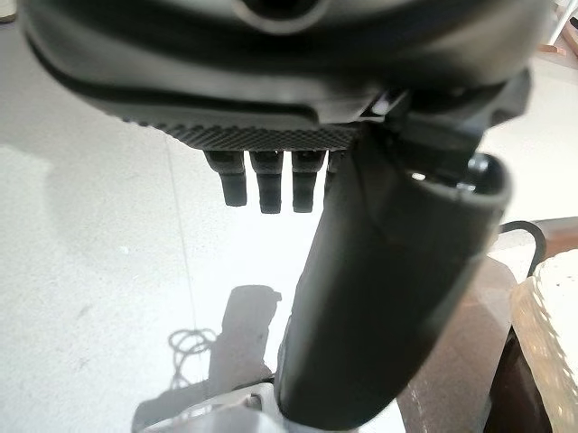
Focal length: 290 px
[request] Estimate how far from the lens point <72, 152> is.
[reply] ~69.9 cm
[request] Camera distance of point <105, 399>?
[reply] ~48.7 cm
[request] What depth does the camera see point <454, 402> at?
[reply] ~55.8 cm
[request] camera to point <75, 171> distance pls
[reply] ~67.5 cm
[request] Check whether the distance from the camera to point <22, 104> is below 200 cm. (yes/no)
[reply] Yes
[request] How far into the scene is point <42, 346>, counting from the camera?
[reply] ~50.4 cm
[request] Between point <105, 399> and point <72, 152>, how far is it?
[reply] ~54.5 cm
